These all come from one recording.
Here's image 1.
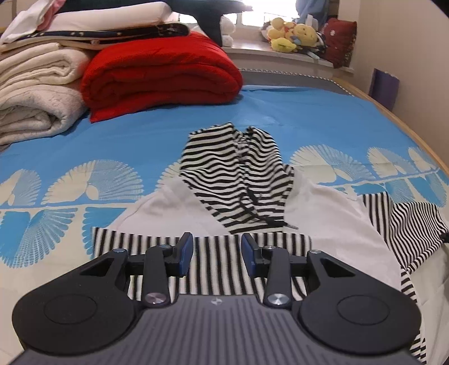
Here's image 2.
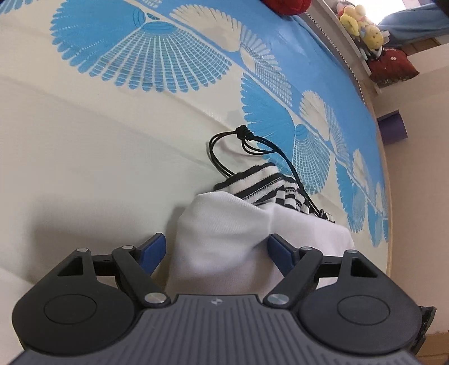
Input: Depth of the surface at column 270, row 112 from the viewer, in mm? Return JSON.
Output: {"result_mm": 309}
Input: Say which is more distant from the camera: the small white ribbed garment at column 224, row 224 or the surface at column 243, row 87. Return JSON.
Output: {"result": "surface at column 243, row 87"}
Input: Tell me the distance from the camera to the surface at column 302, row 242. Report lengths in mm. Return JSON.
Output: {"result_mm": 150}
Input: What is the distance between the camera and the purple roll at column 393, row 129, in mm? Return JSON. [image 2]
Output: {"result_mm": 973}
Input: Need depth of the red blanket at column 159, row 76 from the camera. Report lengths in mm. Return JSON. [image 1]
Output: {"result_mm": 575}
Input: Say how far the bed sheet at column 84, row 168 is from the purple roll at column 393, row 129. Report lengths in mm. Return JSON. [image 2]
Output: {"result_mm": 1550}
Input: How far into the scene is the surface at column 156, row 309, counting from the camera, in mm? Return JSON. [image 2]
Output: {"result_mm": 53}
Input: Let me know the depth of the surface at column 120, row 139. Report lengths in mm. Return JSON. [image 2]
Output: {"result_mm": 163}
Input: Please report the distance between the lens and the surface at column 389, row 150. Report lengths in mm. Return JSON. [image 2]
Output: {"result_mm": 1095}
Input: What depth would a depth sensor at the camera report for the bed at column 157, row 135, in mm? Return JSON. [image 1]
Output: {"result_mm": 561}
